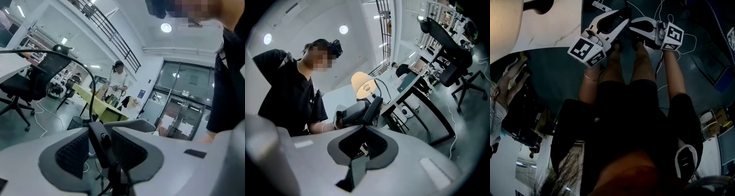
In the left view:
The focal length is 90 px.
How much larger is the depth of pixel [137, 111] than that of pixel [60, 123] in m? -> Pixel [137, 111] is more remote from the camera than pixel [60, 123] by 2.98 meters.
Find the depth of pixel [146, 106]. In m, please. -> The distance between the lens and pixel [146, 106] is 4.56 meters.
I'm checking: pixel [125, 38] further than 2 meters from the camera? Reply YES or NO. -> YES
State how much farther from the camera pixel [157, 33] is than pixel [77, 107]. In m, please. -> Measured from the camera, pixel [157, 33] sits behind pixel [77, 107] by 1.82 meters.
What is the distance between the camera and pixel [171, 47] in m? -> Pixel [171, 47] lies at roughly 4.03 meters from the camera.
